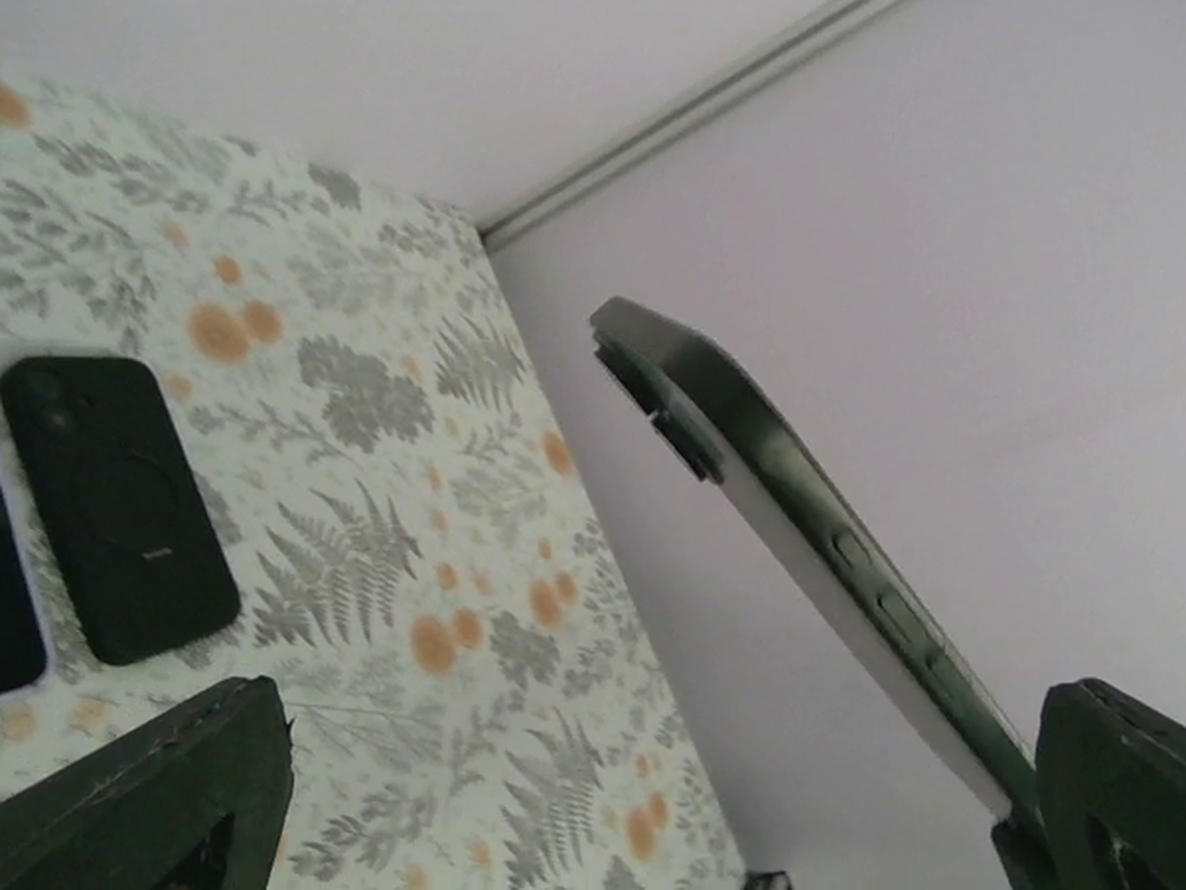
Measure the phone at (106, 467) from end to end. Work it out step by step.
Physical span ≈ 15.1 cm
Opposite edges: (64, 356), (174, 648)
Span in pixels = √((174 - 64)² + (648 - 356)²) = 312 px
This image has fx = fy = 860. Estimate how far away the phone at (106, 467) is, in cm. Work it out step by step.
Distance from the camera = focal length · physical span / span in pixels = 860 · 15.1 / 312 = 41.6 cm
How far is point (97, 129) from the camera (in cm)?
50.3
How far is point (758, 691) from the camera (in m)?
0.86
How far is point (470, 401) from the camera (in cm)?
73.5
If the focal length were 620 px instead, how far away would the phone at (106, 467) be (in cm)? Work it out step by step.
Distance from the camera = focal length · physical span / span in pixels = 620 · 15.1 / 312 = 30.0 cm
